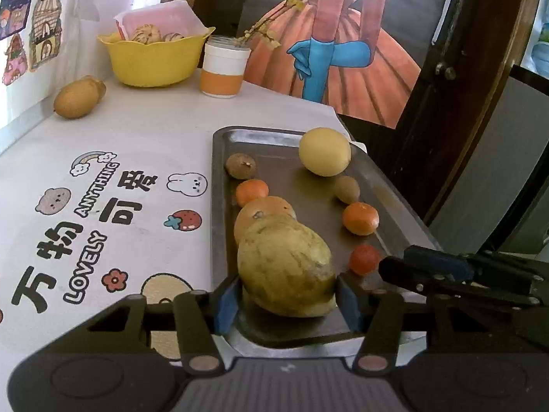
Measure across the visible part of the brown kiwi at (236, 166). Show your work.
True size ≈ 3.1 cm
Edges: (225, 166), (256, 166)
Apparent size = 256 - 225 = 31 px
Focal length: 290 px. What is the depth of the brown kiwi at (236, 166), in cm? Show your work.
Depth = focal length · true size / apparent size = 290 · 3.1 / 31 = 29.0 cm
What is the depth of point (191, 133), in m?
0.346
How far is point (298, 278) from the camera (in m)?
0.122
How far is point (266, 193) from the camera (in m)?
0.248
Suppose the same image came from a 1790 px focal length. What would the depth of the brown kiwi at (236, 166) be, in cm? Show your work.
Depth = focal length · true size / apparent size = 1790 · 3.1 / 31 = 179.0 cm
